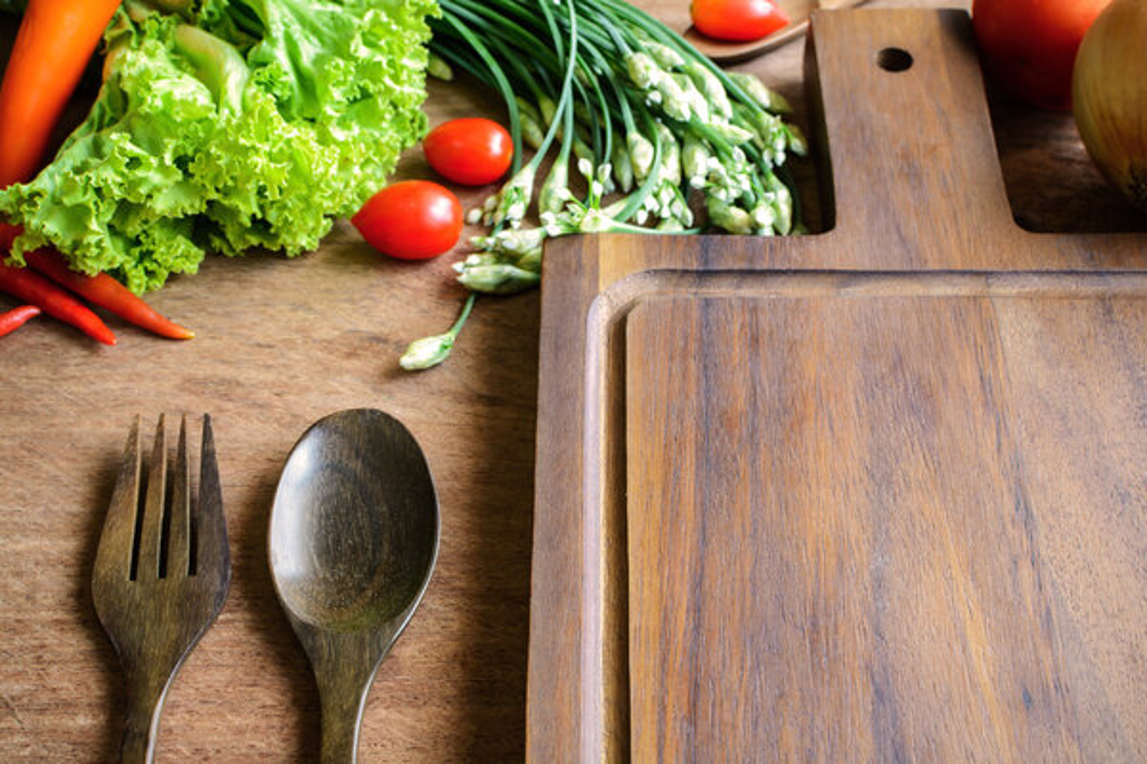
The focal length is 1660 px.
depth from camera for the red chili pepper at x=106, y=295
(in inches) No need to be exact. 19
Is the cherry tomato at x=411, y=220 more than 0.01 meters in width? yes
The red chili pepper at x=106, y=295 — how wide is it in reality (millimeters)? 9
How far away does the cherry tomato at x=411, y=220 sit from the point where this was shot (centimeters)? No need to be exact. 48
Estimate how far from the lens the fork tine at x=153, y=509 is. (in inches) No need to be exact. 17
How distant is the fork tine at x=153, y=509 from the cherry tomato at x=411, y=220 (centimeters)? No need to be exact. 11
